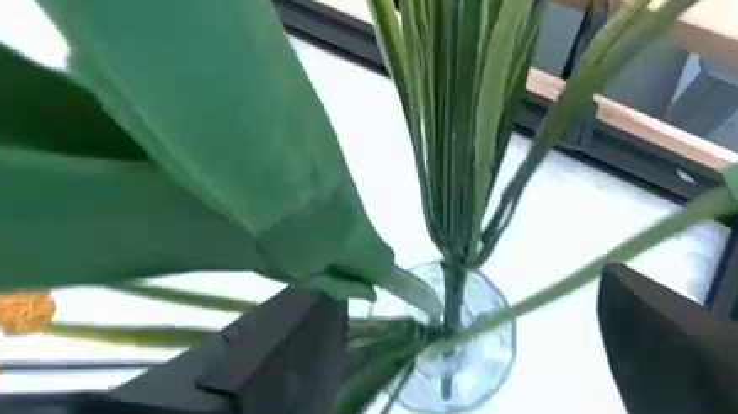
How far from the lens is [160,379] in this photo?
0.064 m

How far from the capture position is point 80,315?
1.117 feet

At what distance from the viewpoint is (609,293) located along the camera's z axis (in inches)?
3.84

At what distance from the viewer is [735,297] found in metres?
0.262

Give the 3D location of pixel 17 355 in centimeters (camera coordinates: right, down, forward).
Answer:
(-20.5, 8.7, 34.2)

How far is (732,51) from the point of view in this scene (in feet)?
0.994

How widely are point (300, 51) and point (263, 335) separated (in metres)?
0.320

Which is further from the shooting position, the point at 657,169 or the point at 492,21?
the point at 657,169

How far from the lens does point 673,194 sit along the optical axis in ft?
0.987

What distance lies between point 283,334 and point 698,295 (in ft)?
0.937

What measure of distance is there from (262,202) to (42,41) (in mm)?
401

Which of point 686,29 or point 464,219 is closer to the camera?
point 464,219

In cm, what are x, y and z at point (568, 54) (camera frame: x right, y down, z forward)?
(12.6, -9.6, 33.0)

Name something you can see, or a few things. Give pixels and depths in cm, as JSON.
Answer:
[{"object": "green stems", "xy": [452, 93], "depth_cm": 13.0}]

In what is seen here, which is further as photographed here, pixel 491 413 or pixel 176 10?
pixel 491 413

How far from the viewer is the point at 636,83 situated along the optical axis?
11.40 inches

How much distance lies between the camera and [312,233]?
92 mm

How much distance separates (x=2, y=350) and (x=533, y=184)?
33.0cm
